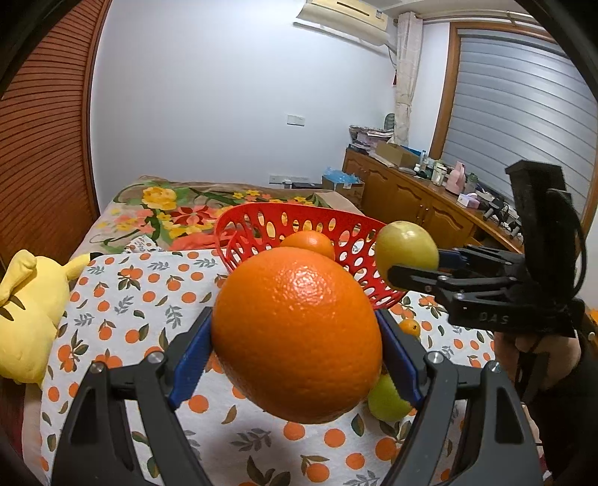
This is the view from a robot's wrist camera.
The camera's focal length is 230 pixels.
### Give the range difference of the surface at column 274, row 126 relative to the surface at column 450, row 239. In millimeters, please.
692

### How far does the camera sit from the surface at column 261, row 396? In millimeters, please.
74

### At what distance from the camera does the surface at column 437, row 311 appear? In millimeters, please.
330

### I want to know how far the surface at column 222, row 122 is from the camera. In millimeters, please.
1713

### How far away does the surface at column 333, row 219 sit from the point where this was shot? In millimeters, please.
403

